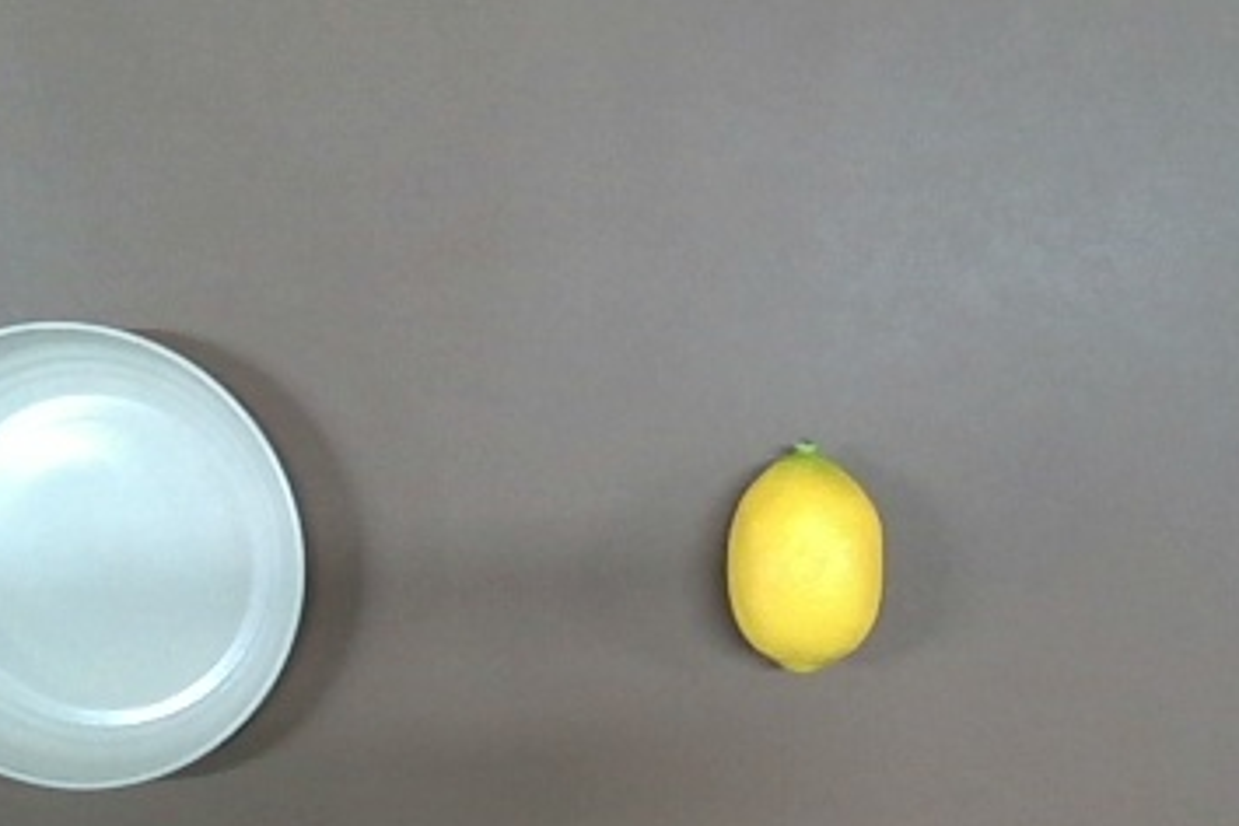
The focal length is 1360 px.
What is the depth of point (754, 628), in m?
0.551
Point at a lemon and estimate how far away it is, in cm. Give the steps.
Position in the image: (803, 568)
Opposite edges: (805, 446), (805, 670)
Size in the image = 670 - 446 = 224 px
True size ≈ 9.0 cm
Depth = focal length * true size / size in the image = 1360 * 9.0 / 224 = 54.6 cm
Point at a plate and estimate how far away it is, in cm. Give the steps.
Position in the image: (64, 516)
Opposite edges: (70, 323), (70, 785)
Size in the image = 785 - 323 = 462 px
True size ≈ 19.6 cm
Depth = focal length * true size / size in the image = 1360 * 19.6 / 462 = 57.7 cm
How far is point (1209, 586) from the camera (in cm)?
58.5
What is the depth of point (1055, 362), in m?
0.573
